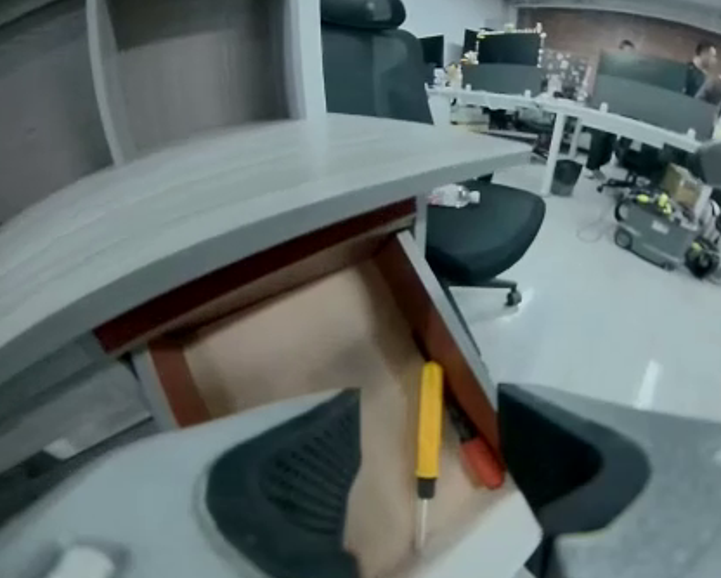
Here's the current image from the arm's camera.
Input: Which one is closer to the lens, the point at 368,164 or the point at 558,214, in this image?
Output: The point at 368,164.
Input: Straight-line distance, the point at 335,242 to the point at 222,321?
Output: 11.1 centimeters.
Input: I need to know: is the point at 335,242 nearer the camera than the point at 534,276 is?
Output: Yes.
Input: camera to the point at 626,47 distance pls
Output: 142.7 centimeters.
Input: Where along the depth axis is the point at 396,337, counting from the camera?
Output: 22.3 centimeters.
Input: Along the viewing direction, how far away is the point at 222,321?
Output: 19.4 centimeters.
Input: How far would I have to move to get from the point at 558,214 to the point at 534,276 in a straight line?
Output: 84.6 centimeters.
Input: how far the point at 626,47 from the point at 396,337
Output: 477.6 centimeters.
